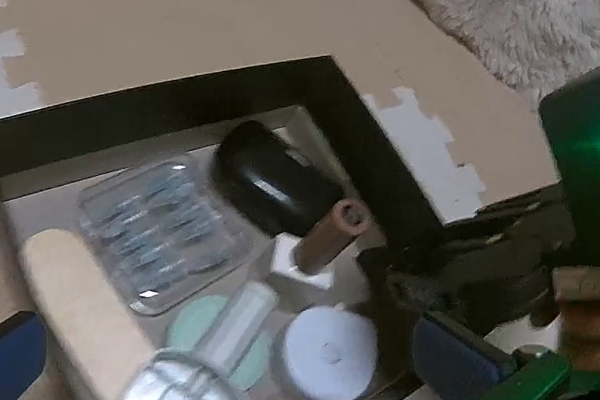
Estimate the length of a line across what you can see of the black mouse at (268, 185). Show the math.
Real size ≈ 4.9 cm
Edges: (244, 216), (298, 150)
Size in the image = sqrt((298 - 244)^2 + (216 - 150)^2) = 85 px
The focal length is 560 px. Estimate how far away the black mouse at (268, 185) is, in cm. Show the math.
Depth = focal length * real size / size in the image = 560 * 4.9 / 85 = 32.3 cm
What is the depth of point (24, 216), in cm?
26.8
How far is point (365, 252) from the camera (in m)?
0.32
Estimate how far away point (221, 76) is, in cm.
27.5
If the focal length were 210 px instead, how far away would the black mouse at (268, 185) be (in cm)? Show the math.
Depth = focal length * real size / size in the image = 210 * 4.9 / 85 = 12.1 cm
